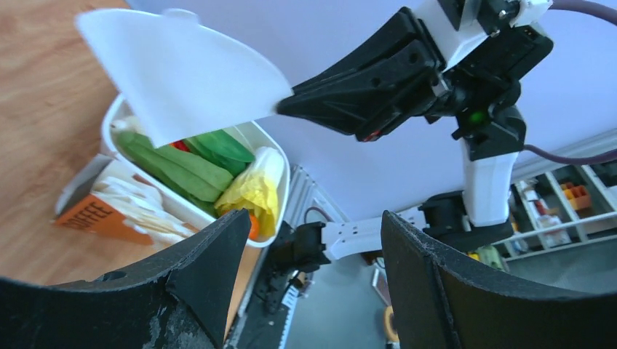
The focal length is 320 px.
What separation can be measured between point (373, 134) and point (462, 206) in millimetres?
328

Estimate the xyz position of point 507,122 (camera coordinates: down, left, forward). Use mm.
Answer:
(-57, -201, 324)

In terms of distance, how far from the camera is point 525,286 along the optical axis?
0.065m

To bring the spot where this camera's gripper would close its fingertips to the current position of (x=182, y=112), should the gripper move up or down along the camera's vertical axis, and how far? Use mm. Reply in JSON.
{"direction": "up", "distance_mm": 67}

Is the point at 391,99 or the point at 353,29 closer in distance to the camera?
the point at 391,99

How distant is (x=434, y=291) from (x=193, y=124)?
215 mm

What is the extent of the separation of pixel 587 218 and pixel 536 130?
164.39 inches

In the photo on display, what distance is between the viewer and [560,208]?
162.72 inches

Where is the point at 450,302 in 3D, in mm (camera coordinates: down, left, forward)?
(29, -32, 73)

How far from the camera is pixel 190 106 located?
0.770 feet

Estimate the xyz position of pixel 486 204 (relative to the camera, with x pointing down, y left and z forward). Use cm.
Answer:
(4.0, -25.0, 45.5)

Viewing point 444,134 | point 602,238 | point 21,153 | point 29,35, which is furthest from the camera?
point 602,238

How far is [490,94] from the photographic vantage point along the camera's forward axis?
310mm

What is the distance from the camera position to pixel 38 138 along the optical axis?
17.18 inches

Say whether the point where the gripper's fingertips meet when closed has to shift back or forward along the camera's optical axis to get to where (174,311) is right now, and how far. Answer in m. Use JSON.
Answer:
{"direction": "back", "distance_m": 0.075}

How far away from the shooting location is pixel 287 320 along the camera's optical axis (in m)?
0.658

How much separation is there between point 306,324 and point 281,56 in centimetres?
61.7

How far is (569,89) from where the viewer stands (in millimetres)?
647

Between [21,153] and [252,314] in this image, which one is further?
[252,314]

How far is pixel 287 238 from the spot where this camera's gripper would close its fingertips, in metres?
0.614

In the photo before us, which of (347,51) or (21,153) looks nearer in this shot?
(21,153)

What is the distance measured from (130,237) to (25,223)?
118 millimetres

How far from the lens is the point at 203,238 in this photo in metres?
0.102

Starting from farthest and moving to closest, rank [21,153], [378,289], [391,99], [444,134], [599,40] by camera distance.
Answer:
[378,289], [444,134], [599,40], [21,153], [391,99]

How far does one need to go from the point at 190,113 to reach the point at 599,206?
5.196 m

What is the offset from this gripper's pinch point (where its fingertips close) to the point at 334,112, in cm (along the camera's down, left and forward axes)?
(-7.3, -1.9, 12.1)

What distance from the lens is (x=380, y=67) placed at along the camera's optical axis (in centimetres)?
24.3
